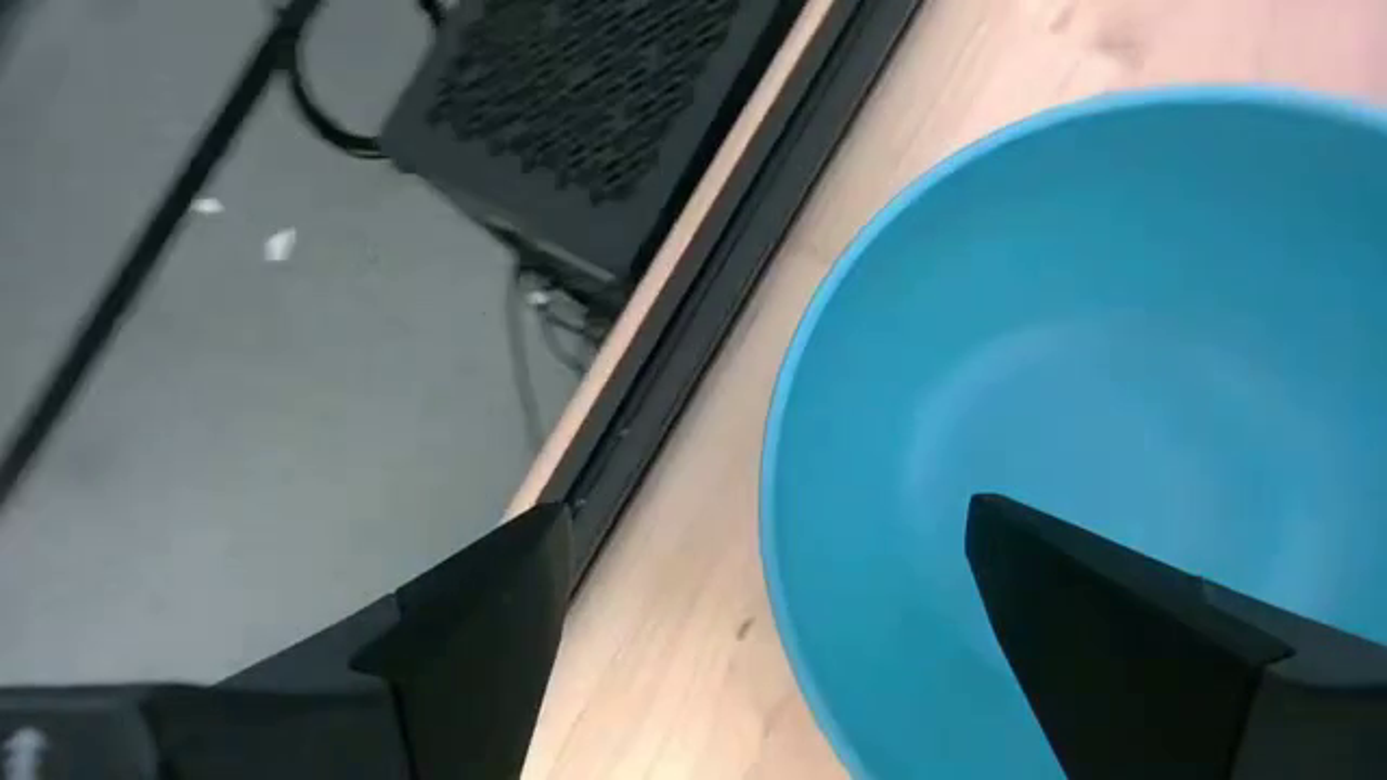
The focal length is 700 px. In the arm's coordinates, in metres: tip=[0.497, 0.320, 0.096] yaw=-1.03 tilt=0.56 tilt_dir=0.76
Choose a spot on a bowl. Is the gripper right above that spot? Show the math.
Bowl: pixel (1091, 343)
Spot straight below the gripper: (766, 520)
Error right in the image ~ 0.073 m
Error up in the image ~ 0.041 m
Image right, in the arm's axes = (cos(yaw), sin(yaw)) = (cos(-1.03), sin(-1.03)) = (0.515, -0.857)
Image up, in the arm's axes = (-sin(yaw), cos(yaw)) = (0.857, 0.515)
Move = error right * image right + error up * image up = 0.073 * (0.515, -0.857) + 0.041 * (0.857, 0.515) = (0.073, -0.041) m
Target = tip + move = (0.497, 0.320) + (0.073, -0.041) = (0.570, 0.279) m
Length of the move = sqrt(0.073**2 + (-0.041)**2) = 0.084 m
Lined up (within 0.02 m)? 0.084 >= 0.02, so no
